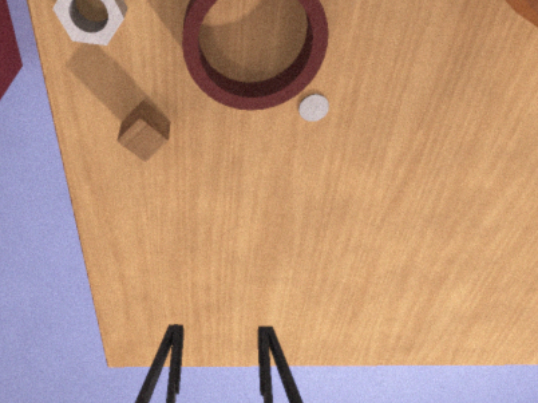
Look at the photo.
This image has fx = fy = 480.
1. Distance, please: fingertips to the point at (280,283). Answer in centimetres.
40.3
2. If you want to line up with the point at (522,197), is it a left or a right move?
right
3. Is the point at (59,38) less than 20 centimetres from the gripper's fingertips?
no
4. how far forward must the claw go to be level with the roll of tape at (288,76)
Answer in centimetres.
25.1
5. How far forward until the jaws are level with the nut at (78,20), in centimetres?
24.8
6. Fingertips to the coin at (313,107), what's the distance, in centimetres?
28.7
